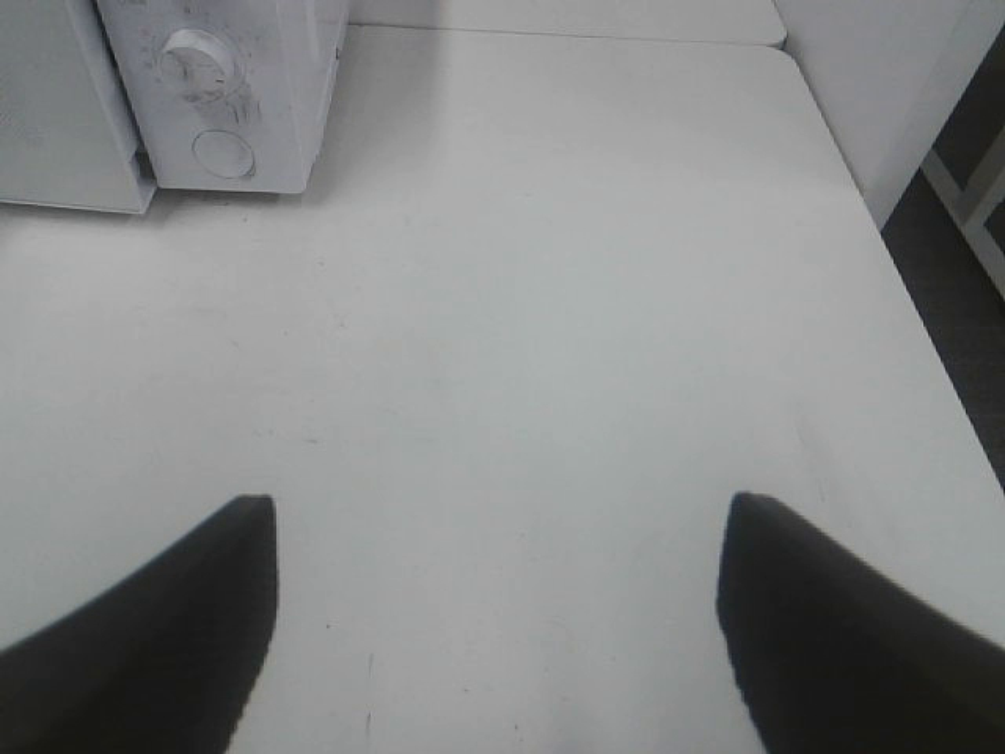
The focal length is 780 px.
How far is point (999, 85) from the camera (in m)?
1.837
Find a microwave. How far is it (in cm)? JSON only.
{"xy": [131, 98], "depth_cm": 45.1}
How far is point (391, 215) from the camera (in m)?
0.521
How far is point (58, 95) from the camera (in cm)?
45.0
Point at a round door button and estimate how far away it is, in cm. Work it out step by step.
Location: (222, 153)
Opposite edges: (193, 154), (253, 154)
Apparent size = 253 - 193 = 60 px
True size ~ 3.6 cm
Distance = focal length * true size / apparent size = 780 * 3.6 / 60 = 46.8 cm
